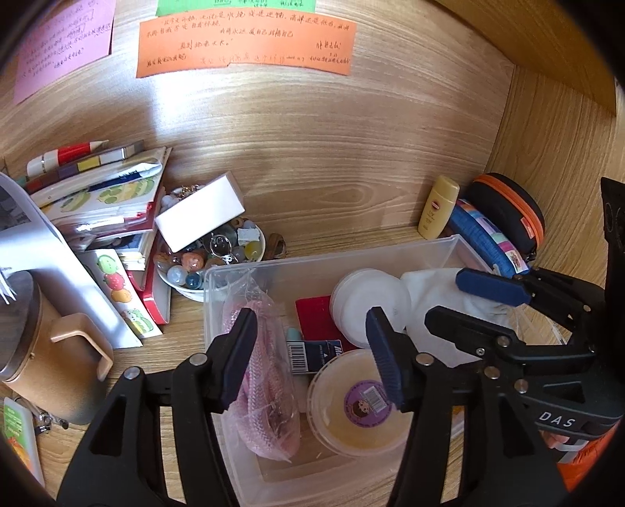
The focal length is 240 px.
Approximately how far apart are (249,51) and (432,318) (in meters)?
0.252

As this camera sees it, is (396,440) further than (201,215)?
No

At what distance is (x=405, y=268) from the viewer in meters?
0.231

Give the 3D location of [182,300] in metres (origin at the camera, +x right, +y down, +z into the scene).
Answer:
(-0.137, 0.051, 0.223)

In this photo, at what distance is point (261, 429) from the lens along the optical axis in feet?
0.314

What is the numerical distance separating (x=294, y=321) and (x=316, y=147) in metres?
0.181

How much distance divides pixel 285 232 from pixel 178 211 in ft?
0.508

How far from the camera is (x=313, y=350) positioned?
17.1 cm

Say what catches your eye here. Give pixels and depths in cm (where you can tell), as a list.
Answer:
- barcode (297,357): 16.5 cm
- clear plastic bin (331,257)
- tan mug (50,351)
- pink mesh bag (261,370)
- purple sticker (363,401): 11.2 cm
- white box (199,216): 17.2 cm

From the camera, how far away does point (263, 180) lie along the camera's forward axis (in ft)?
0.818

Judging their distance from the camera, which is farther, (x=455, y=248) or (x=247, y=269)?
(x=455, y=248)

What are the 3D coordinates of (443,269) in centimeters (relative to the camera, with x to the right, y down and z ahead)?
(11.6, 1.5, 18.9)

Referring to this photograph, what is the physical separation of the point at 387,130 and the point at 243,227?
8.07 inches

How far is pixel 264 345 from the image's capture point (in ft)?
0.424

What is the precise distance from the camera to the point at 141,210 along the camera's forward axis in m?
0.115

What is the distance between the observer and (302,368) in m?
0.160

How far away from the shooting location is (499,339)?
0.084m

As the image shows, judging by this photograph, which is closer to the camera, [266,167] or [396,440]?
[396,440]
